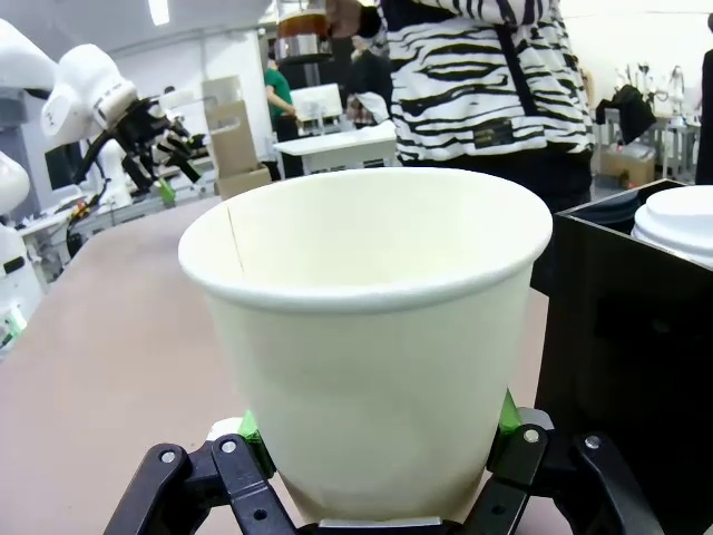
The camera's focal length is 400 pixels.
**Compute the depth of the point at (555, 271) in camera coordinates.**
~15.1 cm

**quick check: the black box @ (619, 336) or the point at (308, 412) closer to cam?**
The point at (308, 412)

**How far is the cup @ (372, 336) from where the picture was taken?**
~6.0 cm

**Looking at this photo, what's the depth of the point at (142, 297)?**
~48.0 cm

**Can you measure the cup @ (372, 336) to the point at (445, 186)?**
~7.2 cm

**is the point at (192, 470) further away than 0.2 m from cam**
Nope

